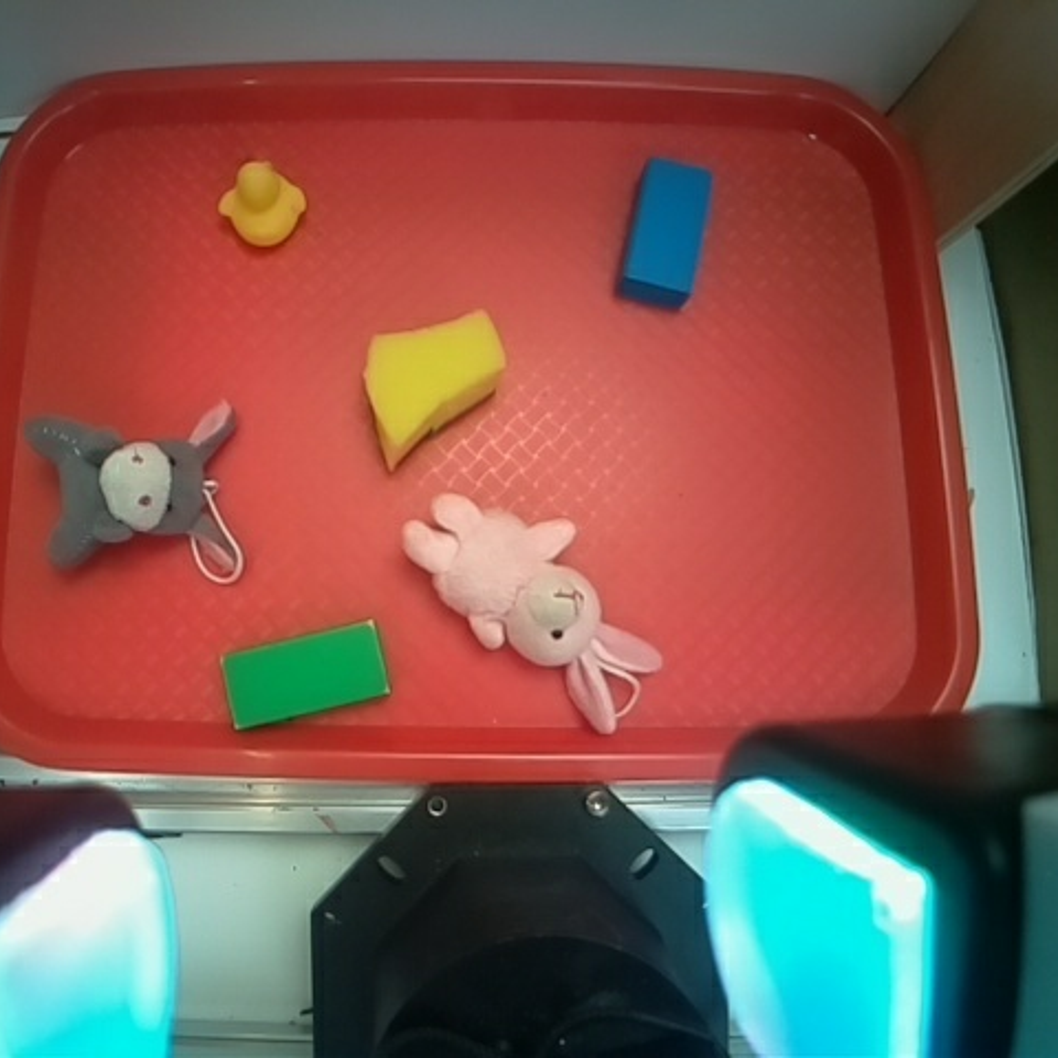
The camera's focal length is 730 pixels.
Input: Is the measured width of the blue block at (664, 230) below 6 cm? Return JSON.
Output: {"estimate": true}
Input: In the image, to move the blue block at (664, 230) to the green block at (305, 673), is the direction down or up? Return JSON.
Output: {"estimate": "down"}
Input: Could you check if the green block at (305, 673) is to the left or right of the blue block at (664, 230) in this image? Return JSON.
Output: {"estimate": "left"}
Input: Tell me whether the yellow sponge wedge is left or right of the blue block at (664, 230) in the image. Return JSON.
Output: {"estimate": "left"}
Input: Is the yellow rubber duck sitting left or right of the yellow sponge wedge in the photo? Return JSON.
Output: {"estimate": "left"}
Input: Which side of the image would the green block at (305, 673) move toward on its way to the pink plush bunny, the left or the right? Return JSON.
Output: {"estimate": "right"}
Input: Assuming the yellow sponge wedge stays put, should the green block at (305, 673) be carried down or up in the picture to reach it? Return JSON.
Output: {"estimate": "up"}
